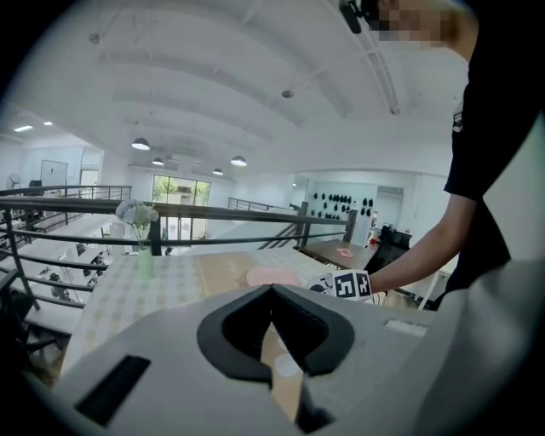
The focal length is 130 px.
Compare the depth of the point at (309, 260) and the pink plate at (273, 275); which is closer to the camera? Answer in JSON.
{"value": "pink plate at (273, 275)"}

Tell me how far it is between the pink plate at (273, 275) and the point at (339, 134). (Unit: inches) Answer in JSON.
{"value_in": 137.1}

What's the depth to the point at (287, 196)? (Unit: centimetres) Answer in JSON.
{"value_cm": 402.9}

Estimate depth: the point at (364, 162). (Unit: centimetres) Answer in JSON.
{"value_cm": 233.5}

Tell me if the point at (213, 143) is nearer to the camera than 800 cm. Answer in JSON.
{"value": true}

